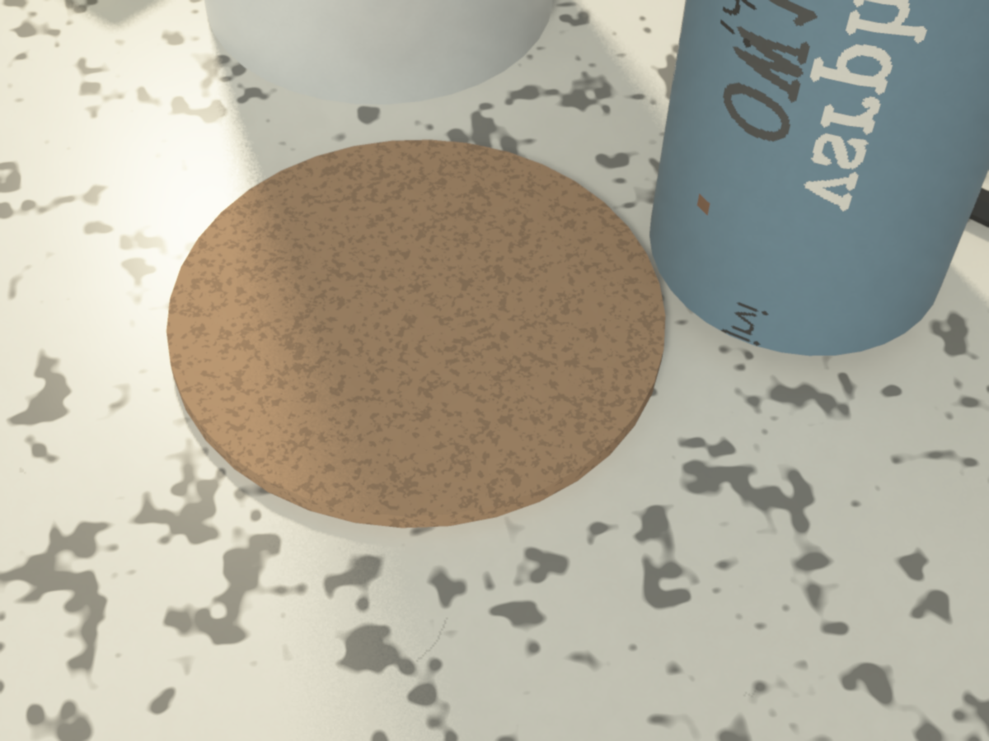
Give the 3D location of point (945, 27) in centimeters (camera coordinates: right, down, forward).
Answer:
(6.9, -5.3, 21.5)

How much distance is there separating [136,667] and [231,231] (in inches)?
3.90

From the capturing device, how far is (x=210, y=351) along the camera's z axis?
276mm

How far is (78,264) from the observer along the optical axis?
0.295m

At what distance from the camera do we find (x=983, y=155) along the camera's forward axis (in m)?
0.247

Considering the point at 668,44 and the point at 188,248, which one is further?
the point at 668,44

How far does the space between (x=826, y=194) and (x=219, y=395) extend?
118mm

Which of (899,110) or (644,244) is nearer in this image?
(899,110)

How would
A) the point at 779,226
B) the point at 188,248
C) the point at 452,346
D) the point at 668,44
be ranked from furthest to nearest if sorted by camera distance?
the point at 668,44 > the point at 188,248 > the point at 452,346 > the point at 779,226

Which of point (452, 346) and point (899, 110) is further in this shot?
point (452, 346)

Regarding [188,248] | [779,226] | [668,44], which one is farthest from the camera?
[668,44]

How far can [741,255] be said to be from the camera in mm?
262

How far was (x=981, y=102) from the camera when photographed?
0.232 m

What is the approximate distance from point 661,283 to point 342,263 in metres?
0.067

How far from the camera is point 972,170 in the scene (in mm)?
248

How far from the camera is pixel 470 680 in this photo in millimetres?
238

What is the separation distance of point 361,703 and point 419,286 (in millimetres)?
91

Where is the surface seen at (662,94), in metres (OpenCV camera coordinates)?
(0.040, -0.066, 0.334)

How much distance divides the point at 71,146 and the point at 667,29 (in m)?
0.147

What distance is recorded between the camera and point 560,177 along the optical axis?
30.9 cm

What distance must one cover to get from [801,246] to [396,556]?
0.302 feet

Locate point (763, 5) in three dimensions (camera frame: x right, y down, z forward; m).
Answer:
(0.043, -0.058, 0.223)

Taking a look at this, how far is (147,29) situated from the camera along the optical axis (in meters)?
0.344
